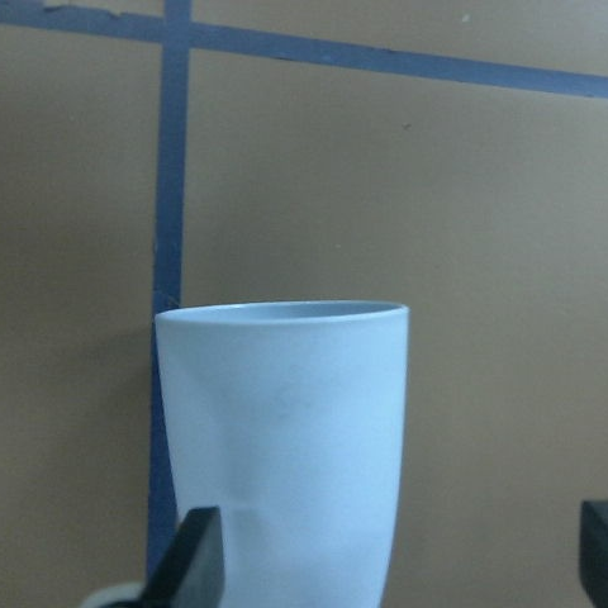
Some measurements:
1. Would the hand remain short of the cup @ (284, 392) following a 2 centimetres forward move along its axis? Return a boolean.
False
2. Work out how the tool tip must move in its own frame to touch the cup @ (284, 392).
1.2 inches to the left, 1.3 inches up, 0.3 inches forward.
